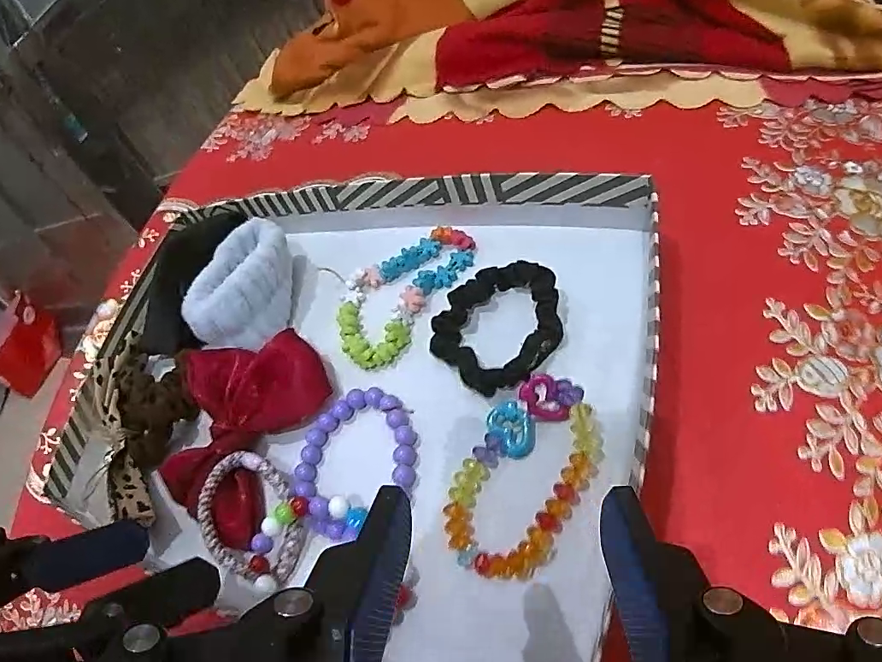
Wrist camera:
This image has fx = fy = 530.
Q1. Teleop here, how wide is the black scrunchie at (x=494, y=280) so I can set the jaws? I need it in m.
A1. 0.062 metres.

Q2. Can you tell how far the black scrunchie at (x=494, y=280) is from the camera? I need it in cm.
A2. 25.1 centimetres.

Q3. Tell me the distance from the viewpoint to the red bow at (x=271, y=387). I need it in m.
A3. 0.240 metres.

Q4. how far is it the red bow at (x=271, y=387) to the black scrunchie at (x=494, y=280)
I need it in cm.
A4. 12.1 centimetres.

